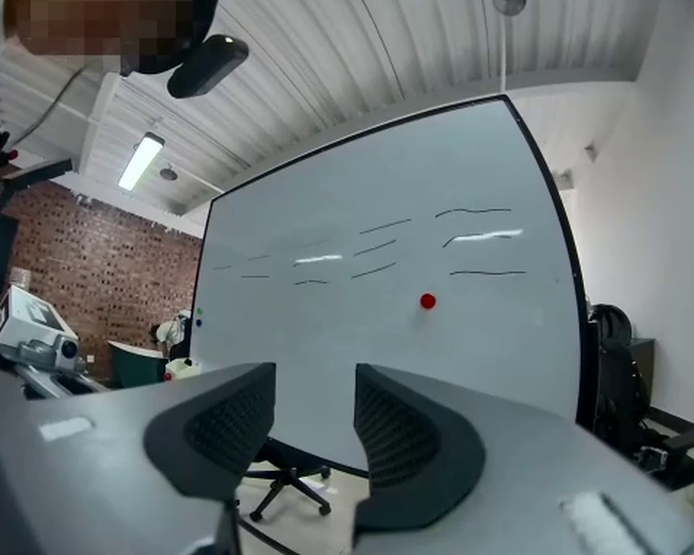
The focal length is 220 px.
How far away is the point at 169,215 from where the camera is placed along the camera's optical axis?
292.1cm

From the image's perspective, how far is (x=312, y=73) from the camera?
1.273m

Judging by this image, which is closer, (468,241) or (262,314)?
(468,241)

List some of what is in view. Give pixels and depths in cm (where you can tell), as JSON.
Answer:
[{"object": "brick wall", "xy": [92, 282]}, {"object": "whiteboard", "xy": [327, 311], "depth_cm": 52.8}]

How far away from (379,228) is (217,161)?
2630 millimetres

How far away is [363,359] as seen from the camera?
18.41 inches

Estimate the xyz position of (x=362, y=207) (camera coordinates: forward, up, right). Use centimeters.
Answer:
(54.1, 17.7, 4.1)

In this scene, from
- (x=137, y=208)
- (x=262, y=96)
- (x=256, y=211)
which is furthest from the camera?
(x=137, y=208)

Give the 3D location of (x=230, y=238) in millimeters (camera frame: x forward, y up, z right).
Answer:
(766, 147, -453)

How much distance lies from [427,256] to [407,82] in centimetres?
176.6

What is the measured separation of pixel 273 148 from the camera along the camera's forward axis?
6.842 ft

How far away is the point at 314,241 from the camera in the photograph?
58.4cm

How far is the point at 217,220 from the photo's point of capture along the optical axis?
844 millimetres

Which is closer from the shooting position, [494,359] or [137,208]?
[494,359]

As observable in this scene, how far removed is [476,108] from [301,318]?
0.719 meters

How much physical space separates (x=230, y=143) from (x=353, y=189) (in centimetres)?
218.6

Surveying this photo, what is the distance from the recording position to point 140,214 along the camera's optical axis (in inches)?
97.61

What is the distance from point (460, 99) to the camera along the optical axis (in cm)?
133.1
